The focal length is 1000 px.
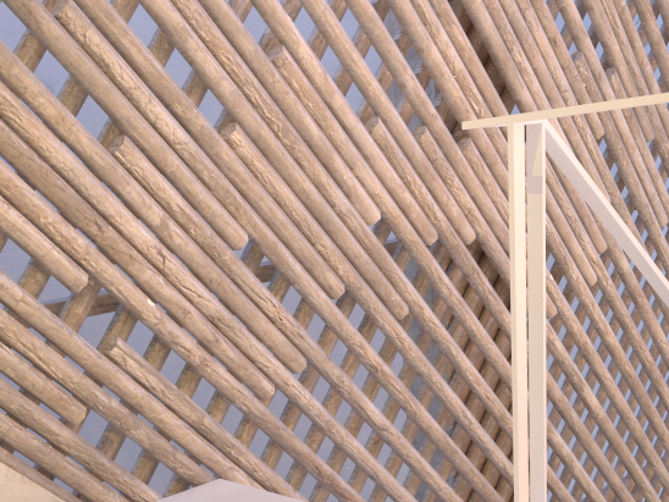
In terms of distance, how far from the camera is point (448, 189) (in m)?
2.13

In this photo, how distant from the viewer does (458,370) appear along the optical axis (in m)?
2.16

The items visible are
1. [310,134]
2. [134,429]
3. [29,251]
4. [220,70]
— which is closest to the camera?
[29,251]

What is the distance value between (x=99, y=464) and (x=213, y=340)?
0.94 ft

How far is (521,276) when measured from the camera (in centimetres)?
117

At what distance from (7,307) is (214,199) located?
392 mm

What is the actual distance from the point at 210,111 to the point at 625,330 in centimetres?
161

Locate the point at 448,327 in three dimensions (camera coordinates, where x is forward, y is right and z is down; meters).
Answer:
(2.26, 0.25, 0.16)

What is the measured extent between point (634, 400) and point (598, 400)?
19cm

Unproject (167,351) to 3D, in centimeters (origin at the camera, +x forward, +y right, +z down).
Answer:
(167, -27, 15)

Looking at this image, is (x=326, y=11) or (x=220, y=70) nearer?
(x=220, y=70)

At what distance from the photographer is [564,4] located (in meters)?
2.40

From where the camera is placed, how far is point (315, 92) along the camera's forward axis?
1.85 meters

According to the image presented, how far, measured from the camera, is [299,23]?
3.87 metres

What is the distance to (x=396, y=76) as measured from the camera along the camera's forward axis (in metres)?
2.02

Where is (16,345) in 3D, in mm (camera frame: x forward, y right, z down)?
(1415, -435, 123)

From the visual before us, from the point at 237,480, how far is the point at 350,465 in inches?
93.5

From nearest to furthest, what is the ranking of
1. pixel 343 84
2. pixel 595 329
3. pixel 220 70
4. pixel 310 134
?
pixel 220 70, pixel 310 134, pixel 343 84, pixel 595 329

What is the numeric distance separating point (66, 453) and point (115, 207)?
36 centimetres

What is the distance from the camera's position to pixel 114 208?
5.05ft

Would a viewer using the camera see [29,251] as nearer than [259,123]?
Yes

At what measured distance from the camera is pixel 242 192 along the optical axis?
68.5 inches

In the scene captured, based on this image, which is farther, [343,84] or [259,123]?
[343,84]
